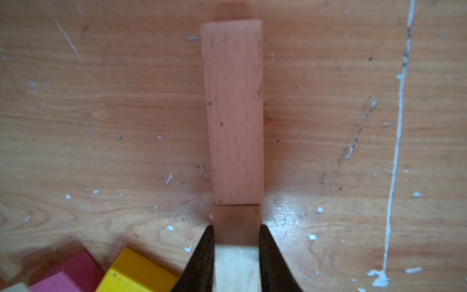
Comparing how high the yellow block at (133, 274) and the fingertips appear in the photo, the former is lower.
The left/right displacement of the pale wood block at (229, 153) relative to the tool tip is 3 millimeters left.
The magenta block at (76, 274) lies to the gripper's left.
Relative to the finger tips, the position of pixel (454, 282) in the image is lower.
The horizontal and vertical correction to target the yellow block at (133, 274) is 61 millimeters left and 22 millimeters down.
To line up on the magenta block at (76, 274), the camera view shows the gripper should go down.
